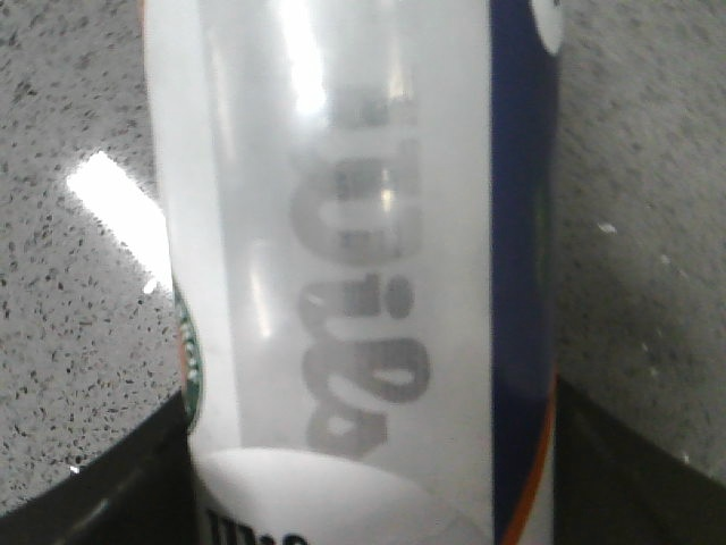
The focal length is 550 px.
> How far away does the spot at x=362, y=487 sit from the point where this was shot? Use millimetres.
73 mm from the camera.
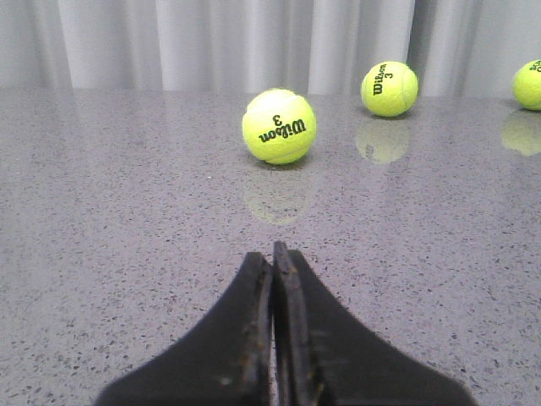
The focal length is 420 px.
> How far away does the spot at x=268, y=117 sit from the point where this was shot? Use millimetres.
343 mm from the camera.
